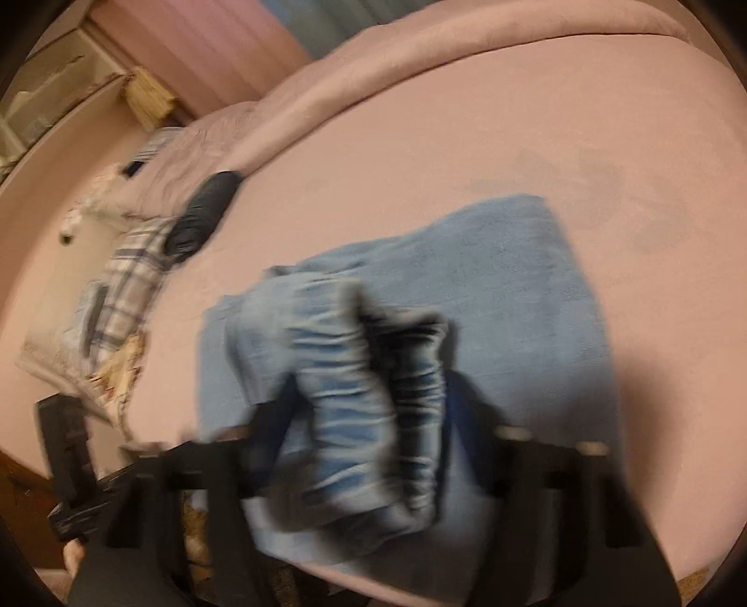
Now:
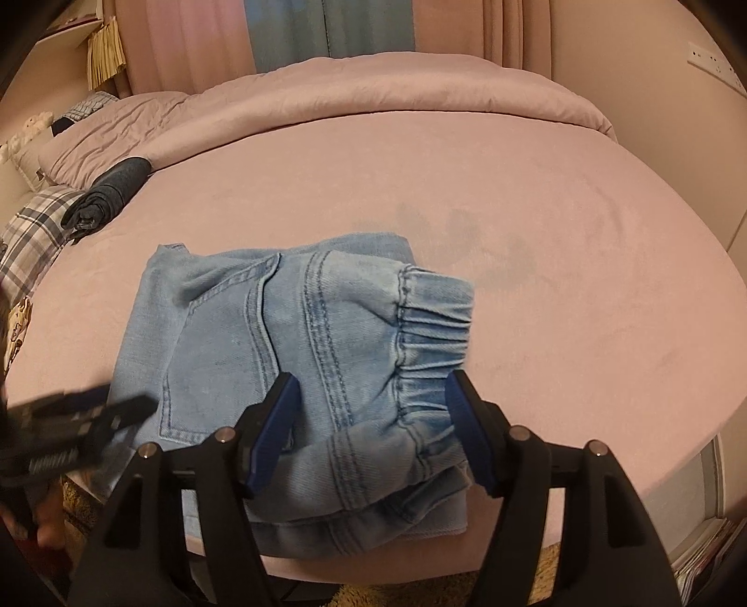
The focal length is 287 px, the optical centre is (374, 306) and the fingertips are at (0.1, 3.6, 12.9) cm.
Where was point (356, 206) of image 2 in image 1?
[465, 162]
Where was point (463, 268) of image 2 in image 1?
[619, 225]
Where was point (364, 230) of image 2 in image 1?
[485, 195]
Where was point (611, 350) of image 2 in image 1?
out of view
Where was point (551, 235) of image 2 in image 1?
[692, 164]
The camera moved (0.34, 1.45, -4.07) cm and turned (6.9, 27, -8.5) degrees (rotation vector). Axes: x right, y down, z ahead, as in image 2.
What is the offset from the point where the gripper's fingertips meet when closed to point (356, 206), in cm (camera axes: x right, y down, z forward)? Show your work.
Same point in image 1: (465, 162)
Lens distortion: too large to triangulate
Depth by eye ~ 26.8 cm
Right of the camera ~ -1.7 cm
Down from the camera ~ -9.8 cm
Offset = (right, down, depth) - fingertips = (-1.7, -9.8, 26.8) - (0.1, 3.6, 12.9) = (-1.8, -13.4, 13.9) cm
Would the fingertips close on that exact spot? no
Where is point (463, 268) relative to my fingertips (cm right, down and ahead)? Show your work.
Same point in image 1: (619, 225)
Lens distortion: too large to triangulate
Depth by eye ~ 20.1 cm
Right of the camera ~ 6.5 cm
Down from the camera ~ -2.8 cm
Offset = (right, down, depth) - fingertips = (6.5, -2.8, 20.1) - (0.1, 3.6, 12.9) = (6.4, -6.4, 7.2) cm
Would the fingertips close on that exact spot? no
